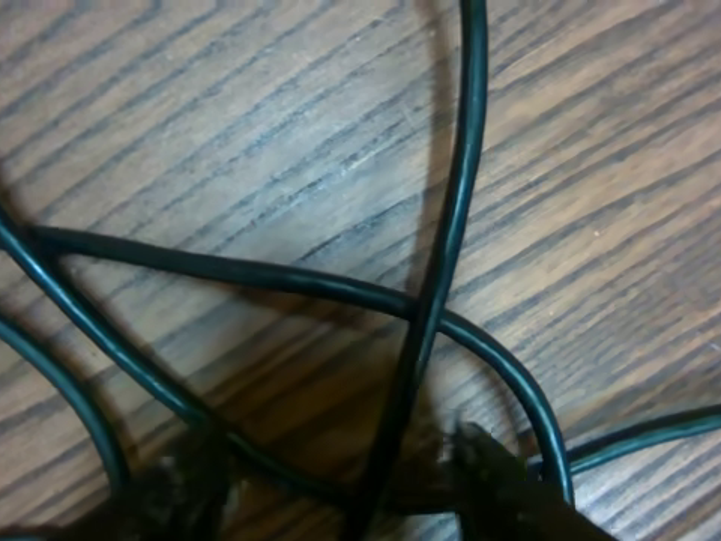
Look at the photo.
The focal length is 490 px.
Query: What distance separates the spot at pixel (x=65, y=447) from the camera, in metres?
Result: From where the picture was taken, the spot at pixel (x=65, y=447) is about 0.097 m away.
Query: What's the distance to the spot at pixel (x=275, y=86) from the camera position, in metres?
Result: Looking through the camera, the spot at pixel (x=275, y=86) is about 0.105 m away.
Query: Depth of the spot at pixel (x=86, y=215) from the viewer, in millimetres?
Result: The spot at pixel (x=86, y=215) has a depth from the camera of 100 mm.
